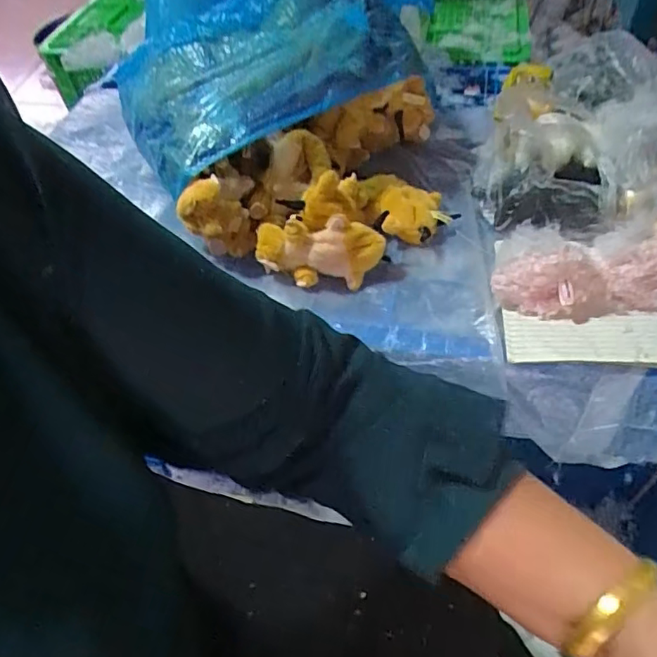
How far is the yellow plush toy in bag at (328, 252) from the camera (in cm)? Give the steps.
Edge pixels: (256, 247), (384, 254)
True size ~ 15.3 cm
Size in the image = sqrt((384 - 256)**2 + (254 - 247)**2) = 128 px
Focal length ~ 560 px
Depth = focal length * true size / size in the image = 560 * 15.3 / 128 = 66.9 cm
